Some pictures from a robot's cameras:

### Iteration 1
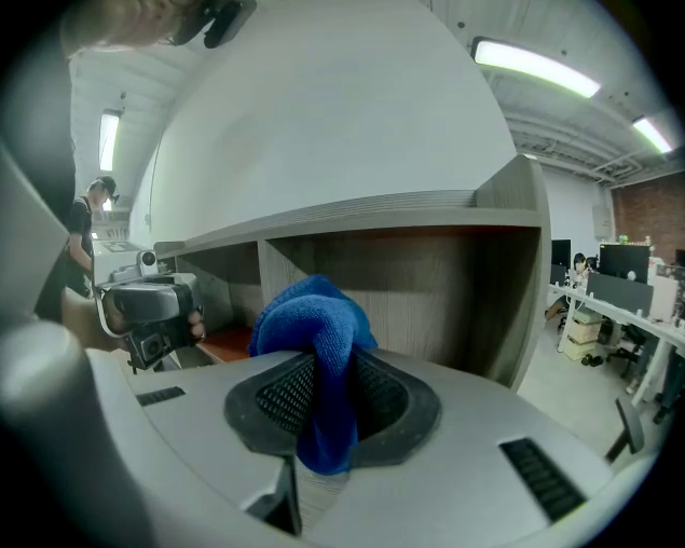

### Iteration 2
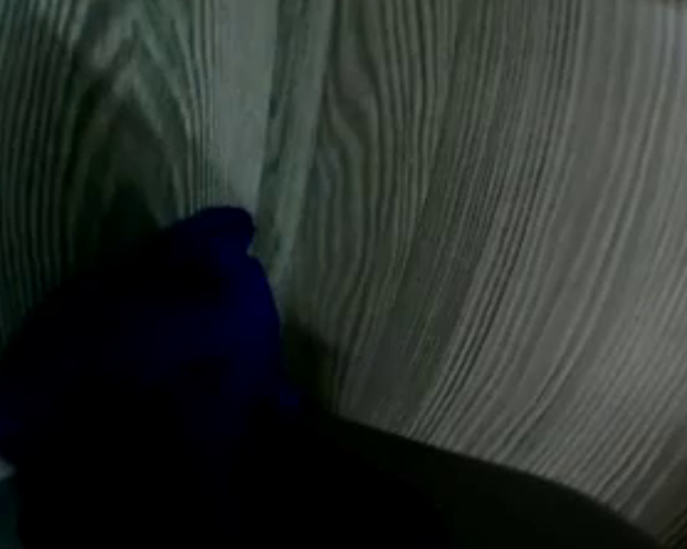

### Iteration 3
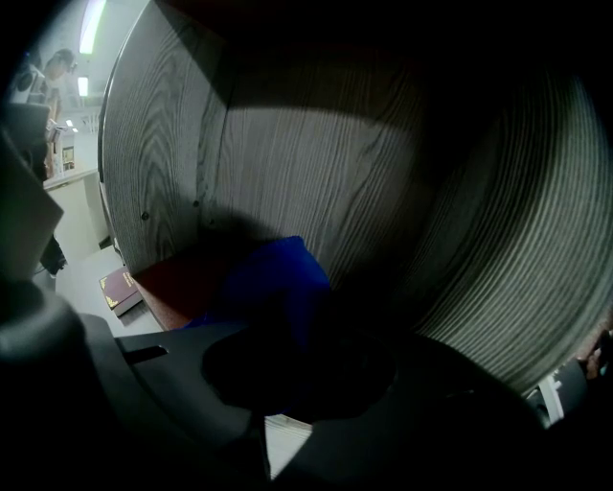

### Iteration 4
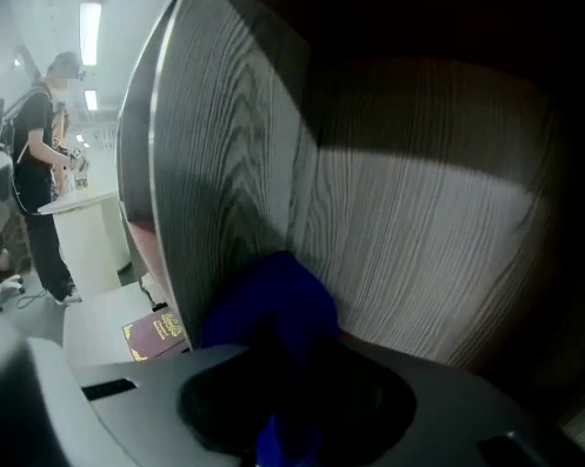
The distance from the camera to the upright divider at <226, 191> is 102 millimetres.
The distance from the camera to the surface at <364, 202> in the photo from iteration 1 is 254 millimetres.
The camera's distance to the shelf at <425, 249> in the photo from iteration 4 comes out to 115 millimetres.
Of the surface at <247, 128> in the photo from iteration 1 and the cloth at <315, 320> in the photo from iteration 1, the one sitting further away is the surface at <247, 128> in the photo from iteration 1.
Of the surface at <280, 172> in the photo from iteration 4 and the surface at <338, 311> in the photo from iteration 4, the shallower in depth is the surface at <280, 172> in the photo from iteration 4.
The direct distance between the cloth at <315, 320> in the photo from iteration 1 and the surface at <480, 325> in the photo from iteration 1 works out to 253 millimetres.
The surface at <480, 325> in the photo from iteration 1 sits 197 millimetres from the camera.
